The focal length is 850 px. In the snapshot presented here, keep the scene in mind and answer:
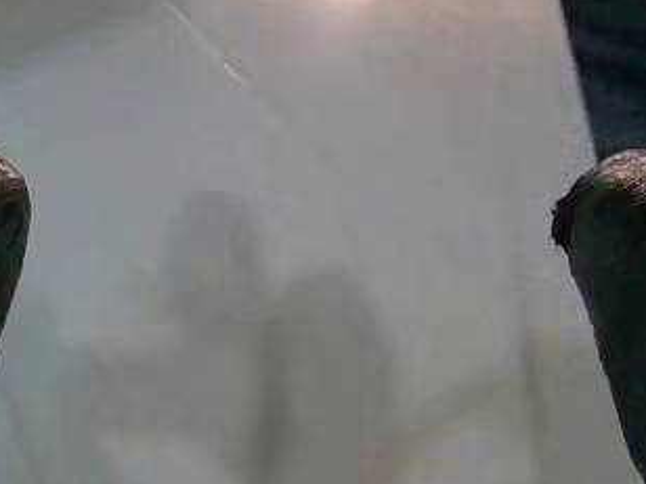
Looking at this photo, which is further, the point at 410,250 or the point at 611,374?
the point at 410,250

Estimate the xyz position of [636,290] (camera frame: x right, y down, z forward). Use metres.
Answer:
(0.031, 0.005, 0.091)

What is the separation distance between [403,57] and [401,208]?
111mm

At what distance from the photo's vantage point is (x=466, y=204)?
0.906 ft

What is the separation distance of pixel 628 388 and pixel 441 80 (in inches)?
10.49

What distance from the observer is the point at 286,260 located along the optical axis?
236 millimetres

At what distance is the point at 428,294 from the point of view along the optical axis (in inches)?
9.40

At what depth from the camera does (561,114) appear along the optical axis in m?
0.346

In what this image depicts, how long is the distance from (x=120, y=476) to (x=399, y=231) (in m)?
0.114

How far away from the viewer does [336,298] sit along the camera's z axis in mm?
229

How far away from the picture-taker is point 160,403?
193 mm

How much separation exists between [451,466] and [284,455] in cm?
3.8

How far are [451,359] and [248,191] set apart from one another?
0.078 metres

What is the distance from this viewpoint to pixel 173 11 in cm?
34.8

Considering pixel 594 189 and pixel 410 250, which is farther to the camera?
pixel 410 250

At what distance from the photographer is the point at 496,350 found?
0.228 meters

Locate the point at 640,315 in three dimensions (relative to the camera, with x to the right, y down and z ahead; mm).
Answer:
(31, 7, 90)

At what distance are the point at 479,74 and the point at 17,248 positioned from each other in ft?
0.943

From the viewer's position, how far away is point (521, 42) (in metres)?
0.393

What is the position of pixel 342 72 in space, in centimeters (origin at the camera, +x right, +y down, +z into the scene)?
(0.8, -6.7, 33.4)
